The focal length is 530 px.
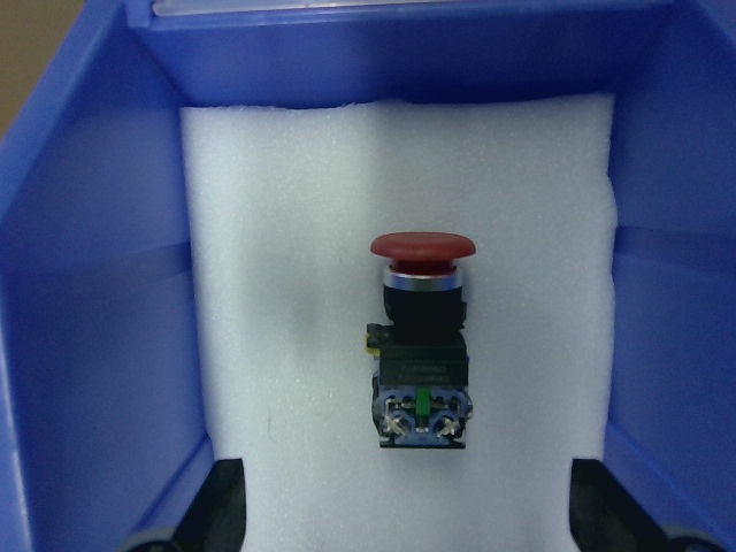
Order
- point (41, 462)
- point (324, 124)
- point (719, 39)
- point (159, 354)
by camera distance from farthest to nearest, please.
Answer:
point (324, 124) → point (159, 354) → point (719, 39) → point (41, 462)

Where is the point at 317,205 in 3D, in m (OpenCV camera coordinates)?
(-0.021, -0.030, 0.216)

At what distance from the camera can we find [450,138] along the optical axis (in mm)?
212

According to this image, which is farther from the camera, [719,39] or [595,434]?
[595,434]

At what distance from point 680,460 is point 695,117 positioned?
111 millimetres

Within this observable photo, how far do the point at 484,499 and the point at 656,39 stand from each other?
191mm

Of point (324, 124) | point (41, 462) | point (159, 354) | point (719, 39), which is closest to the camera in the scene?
point (41, 462)

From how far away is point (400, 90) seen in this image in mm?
205

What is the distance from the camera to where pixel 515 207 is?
21.5cm

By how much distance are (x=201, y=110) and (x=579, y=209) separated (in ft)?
0.509

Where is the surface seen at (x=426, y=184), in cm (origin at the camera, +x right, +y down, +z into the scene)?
(2.2, -3.8, 21.4)

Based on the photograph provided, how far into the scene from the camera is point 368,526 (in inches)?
9.25

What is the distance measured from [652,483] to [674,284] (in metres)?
0.073

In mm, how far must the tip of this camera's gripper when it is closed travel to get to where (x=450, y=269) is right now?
72

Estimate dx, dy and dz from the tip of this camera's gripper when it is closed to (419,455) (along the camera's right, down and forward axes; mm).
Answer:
(8, 20, 71)

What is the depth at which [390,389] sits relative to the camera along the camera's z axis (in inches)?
7.74

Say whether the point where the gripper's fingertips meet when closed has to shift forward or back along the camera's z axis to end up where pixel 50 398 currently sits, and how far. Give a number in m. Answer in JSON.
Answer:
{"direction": "back", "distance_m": 0.030}

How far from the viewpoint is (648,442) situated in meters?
0.197

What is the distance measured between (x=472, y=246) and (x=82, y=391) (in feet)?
0.438

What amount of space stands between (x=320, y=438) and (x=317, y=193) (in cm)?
10.5

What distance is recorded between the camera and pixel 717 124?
154 mm

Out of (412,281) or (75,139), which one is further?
(412,281)

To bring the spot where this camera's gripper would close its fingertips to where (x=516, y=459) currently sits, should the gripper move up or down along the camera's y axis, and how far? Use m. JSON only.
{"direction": "down", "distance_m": 0.021}

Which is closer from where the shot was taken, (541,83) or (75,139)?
(75,139)

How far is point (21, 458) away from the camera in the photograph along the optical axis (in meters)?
0.120

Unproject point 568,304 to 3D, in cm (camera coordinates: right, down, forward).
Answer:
(8.2, 1.1, 22.1)

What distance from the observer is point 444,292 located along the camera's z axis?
19.2cm
